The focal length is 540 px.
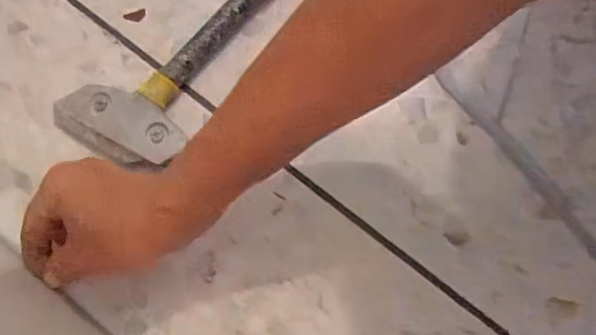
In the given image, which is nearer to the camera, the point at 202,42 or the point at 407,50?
the point at 407,50

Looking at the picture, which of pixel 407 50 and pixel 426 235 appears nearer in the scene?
pixel 407 50

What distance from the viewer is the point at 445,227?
0.397m

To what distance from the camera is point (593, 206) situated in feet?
1.340

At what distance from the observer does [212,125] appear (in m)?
0.276

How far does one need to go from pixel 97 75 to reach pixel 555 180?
0.354m

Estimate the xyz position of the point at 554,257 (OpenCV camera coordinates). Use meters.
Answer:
(0.181, 0.064, 0.396)

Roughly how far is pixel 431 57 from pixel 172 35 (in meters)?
0.232

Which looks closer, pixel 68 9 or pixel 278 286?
pixel 278 286

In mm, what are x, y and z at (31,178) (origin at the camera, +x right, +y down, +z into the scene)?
(-192, 8, 380)

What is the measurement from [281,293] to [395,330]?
81 millimetres

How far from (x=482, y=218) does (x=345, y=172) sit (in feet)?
0.344

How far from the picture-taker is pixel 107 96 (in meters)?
0.391

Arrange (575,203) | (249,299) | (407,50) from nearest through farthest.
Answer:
(407,50) → (249,299) → (575,203)

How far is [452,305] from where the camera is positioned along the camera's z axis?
1.253ft

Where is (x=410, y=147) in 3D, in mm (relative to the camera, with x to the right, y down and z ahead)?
(83, -15, 409)

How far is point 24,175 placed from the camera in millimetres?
381

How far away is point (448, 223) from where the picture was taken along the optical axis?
39.8 centimetres

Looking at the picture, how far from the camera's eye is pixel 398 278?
384mm

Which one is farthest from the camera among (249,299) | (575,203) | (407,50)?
(575,203)

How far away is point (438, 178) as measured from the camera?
1.333 ft

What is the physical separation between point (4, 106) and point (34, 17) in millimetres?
76

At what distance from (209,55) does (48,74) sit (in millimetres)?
124
